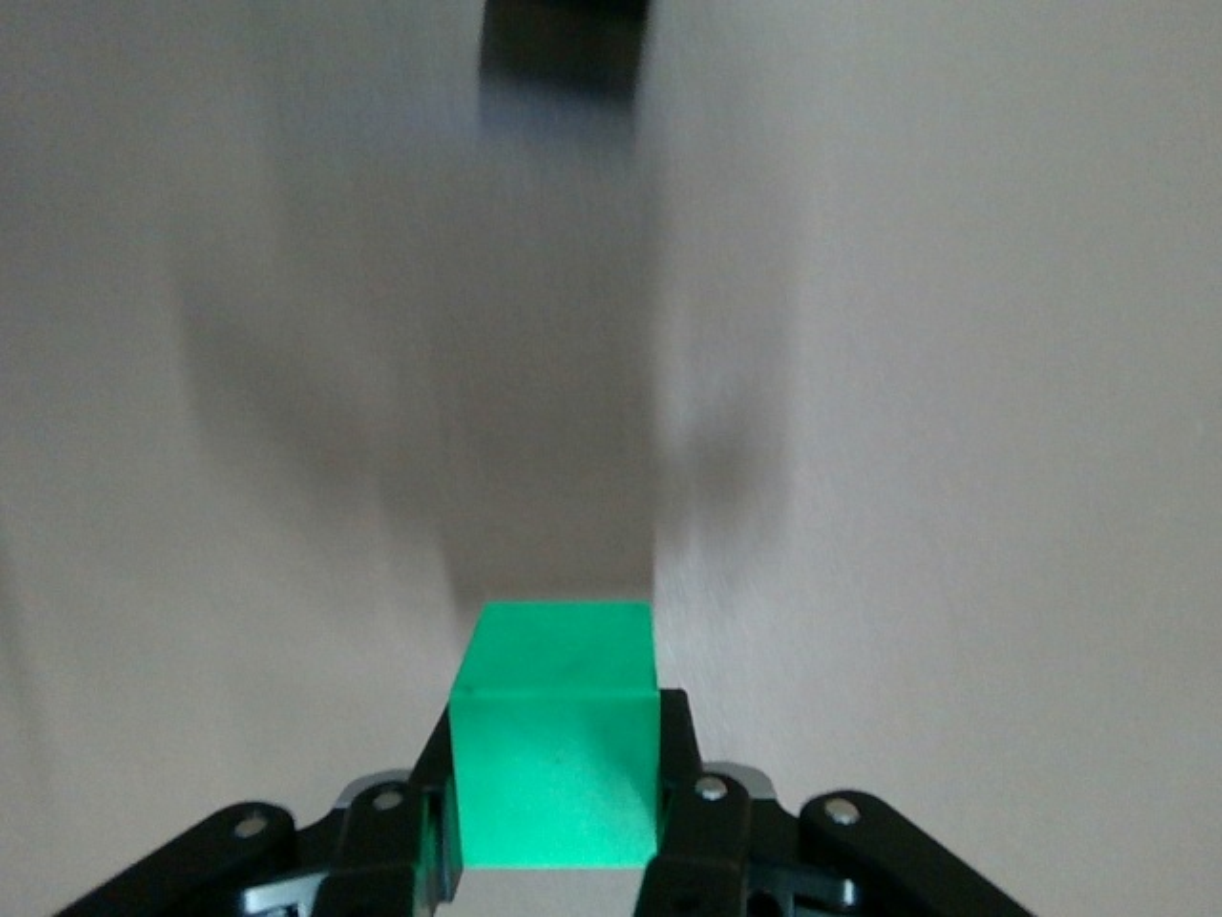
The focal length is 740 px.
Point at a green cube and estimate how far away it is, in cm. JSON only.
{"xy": [552, 738], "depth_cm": 12.3}
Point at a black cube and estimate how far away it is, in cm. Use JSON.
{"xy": [560, 44], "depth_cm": 15.8}
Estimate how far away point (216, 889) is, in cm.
9.7
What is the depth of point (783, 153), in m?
0.166
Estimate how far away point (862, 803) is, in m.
0.108
